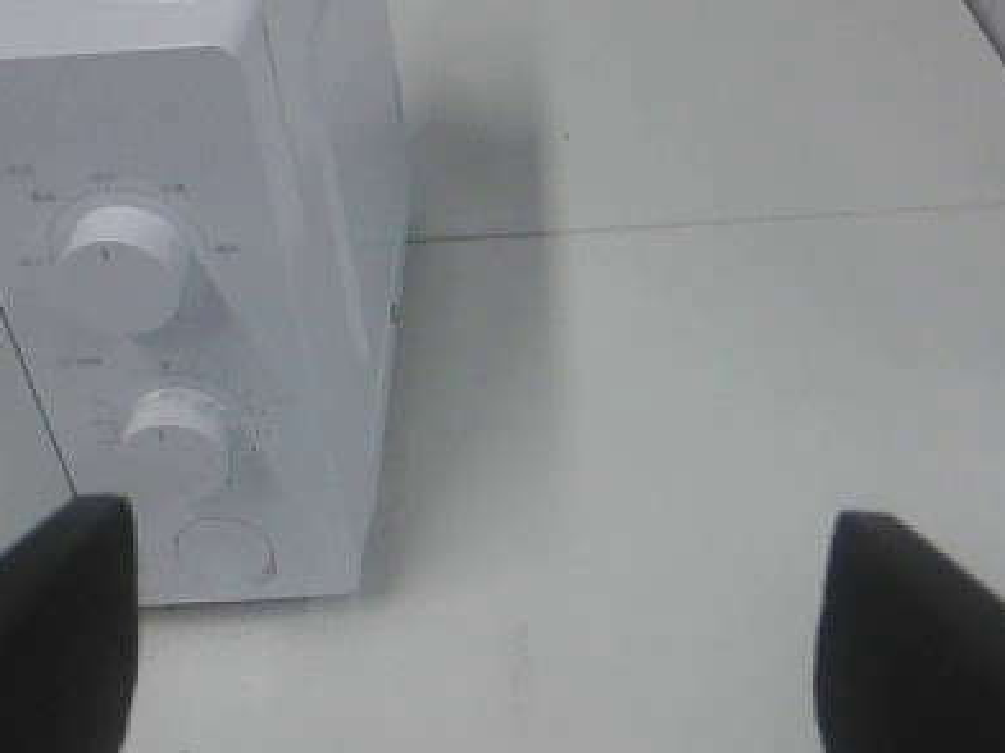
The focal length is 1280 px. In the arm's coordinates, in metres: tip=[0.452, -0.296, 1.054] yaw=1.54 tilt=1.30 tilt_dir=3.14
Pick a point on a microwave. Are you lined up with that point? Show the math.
Microwave: at (26, 206)
Spot straight below the gripper: below the picture
Gap right in the picture ≈ -0.139 m
Gap up in the picture ≈ 0.237 m
Picture right, in the arm's axes = (cos(yaw), sin(yaw)) = (cos(1.54), sin(1.54)) = (0.031, 1.000)
Picture up, in the arm's axes = (-sin(yaw), cos(yaw)) = (-1.000, 0.031)
Move = gap right × picture right + gap up × picture up = -0.139 × (0.031, 1.000) + 0.237 × (-1.000, 0.031) = (-0.241, -0.132) m
New position = tip + move = (0.452, -0.296) + (-0.241, -0.132) = (0.211, -0.428) m
Length of the move = √((-0.241)² + (-0.132)²) = 0.275 m
Lined up (within 0.02 m)? 0.275 ≥ 0.02, so no
